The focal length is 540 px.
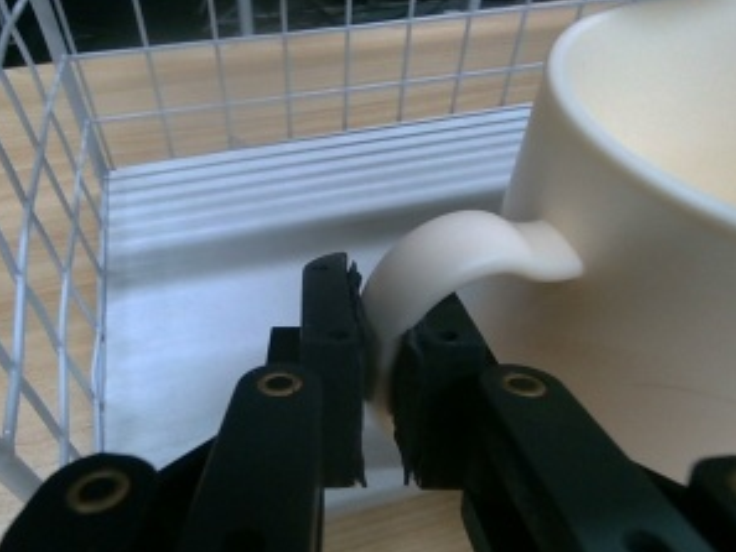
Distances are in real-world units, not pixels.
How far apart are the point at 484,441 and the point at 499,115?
8.08 inches

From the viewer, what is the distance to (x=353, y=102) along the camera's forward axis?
274 millimetres

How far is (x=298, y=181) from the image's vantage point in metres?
0.21

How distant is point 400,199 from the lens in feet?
0.68

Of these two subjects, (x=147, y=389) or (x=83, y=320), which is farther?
(x=83, y=320)

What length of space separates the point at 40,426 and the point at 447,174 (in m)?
0.17

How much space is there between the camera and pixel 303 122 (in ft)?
0.85

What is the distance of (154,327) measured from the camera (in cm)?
16.0

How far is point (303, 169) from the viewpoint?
8.49 inches

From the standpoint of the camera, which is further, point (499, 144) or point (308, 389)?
point (499, 144)

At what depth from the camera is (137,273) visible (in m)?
0.17

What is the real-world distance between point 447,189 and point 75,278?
142 mm

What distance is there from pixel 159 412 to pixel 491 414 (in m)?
0.10

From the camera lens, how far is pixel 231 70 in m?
0.29

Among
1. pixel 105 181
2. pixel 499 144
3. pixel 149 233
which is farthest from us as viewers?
pixel 499 144

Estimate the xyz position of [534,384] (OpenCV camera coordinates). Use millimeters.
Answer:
(22, 15, 75)

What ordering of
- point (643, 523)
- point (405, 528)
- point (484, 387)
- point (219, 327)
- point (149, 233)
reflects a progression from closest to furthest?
point (643, 523), point (484, 387), point (405, 528), point (219, 327), point (149, 233)

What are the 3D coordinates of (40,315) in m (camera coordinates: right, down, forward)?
(-0.075, 0.009, 0.117)

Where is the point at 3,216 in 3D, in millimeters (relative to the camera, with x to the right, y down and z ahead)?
(-152, -25, 209)

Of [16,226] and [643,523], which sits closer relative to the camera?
[643,523]

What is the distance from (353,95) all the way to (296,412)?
241 millimetres

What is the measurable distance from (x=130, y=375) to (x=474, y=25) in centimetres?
30.7

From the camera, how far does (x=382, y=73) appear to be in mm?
297
